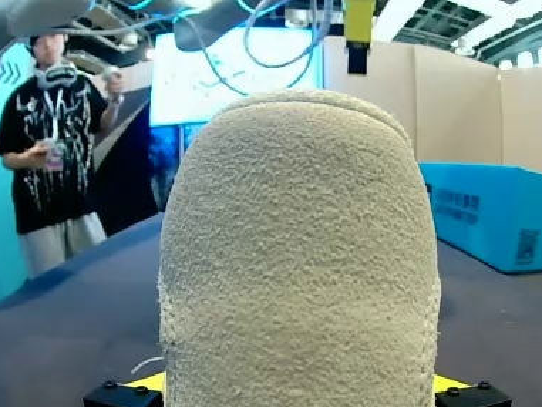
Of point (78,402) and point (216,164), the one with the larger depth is point (78,402).
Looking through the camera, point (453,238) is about 0.432 meters away.
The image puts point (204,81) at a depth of 1.727 meters.
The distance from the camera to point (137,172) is 1.886 meters.
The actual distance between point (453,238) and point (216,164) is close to 0.482 meters.
